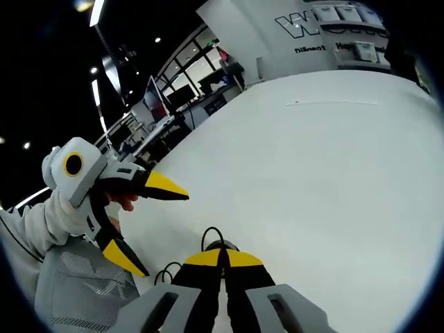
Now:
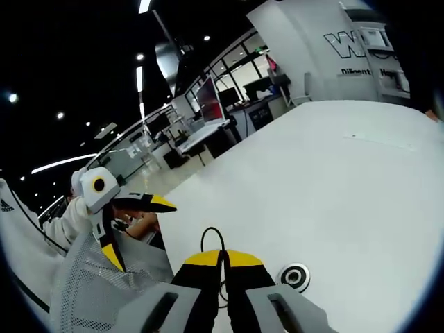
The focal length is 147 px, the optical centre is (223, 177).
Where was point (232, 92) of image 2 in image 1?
[186, 89]
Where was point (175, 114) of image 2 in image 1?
[136, 122]
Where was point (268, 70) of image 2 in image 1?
[220, 61]
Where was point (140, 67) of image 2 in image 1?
[95, 81]
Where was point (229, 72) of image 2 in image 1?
[183, 70]
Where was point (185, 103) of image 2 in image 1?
[144, 109]
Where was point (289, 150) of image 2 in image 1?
[230, 130]
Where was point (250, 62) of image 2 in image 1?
[202, 57]
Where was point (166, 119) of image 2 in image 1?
[127, 129]
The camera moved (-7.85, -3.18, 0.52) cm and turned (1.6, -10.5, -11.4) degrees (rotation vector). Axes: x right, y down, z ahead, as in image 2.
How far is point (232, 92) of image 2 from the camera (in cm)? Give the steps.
Match in image 1: (186, 89)
Lens distortion: too large to triangulate
Depth: about 240.0 cm
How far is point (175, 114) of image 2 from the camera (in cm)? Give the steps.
Match in image 1: (136, 122)
Lens distortion: too large to triangulate
Depth: about 402.8 cm
